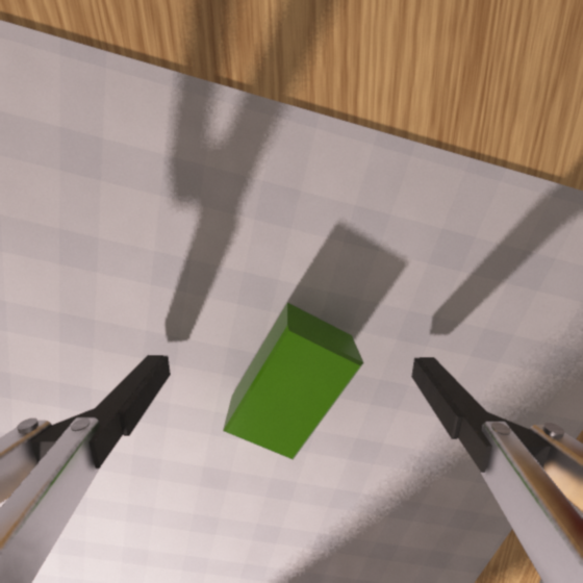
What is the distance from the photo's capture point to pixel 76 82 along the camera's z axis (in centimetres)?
10.3

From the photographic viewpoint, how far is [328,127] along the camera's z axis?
109mm

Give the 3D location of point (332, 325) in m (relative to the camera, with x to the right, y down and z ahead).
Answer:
(0.018, 0.015, 0.135)

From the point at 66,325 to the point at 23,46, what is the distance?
0.333 ft

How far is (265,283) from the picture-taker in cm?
12.8

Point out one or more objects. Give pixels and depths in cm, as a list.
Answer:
- block (292, 382): 11.5 cm

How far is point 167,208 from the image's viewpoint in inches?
4.61

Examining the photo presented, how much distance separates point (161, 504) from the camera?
170 mm

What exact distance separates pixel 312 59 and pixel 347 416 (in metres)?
0.151

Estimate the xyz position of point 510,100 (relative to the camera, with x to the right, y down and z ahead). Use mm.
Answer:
(79, -69, 109)

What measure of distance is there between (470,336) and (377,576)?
173 millimetres

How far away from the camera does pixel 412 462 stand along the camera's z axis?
0.163 m

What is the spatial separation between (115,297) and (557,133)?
18.5 cm

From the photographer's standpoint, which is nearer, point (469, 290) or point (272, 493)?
point (469, 290)

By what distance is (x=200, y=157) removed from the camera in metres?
0.111

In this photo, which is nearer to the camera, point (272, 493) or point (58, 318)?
point (58, 318)

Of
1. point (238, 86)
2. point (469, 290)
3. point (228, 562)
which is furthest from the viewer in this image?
point (228, 562)

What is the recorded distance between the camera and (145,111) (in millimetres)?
106
